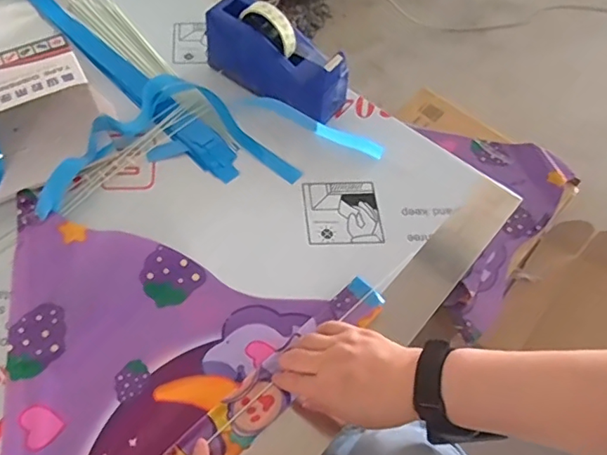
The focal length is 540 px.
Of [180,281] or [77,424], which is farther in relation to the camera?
[180,281]

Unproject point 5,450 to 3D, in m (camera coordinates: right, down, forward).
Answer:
(-0.289, 0.216, 0.504)

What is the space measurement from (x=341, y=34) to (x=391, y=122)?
0.830m

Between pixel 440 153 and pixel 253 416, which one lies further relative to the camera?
pixel 440 153

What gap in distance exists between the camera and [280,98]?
72.6cm

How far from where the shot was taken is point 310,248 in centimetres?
64.1

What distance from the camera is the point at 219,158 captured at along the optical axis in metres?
0.690

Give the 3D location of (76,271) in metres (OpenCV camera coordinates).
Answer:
(-0.258, 0.050, 0.594)

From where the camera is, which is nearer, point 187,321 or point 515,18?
point 187,321

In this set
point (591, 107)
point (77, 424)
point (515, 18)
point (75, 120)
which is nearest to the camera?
point (77, 424)

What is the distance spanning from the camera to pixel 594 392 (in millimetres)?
386

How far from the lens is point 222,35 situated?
0.702 m

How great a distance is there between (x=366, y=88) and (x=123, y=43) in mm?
826

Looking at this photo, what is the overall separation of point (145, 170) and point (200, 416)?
0.315 meters

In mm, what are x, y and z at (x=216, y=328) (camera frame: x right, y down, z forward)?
(-96, 112, 587)

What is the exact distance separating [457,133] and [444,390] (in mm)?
807

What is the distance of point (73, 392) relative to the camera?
1.762 ft

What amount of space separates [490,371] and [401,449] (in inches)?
4.94

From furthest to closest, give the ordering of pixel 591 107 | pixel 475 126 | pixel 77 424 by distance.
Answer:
pixel 591 107, pixel 475 126, pixel 77 424

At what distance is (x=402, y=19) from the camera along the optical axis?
140.5 centimetres

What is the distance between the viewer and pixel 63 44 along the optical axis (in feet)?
2.231

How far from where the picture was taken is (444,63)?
1382 mm

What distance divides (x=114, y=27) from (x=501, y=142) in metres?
0.772
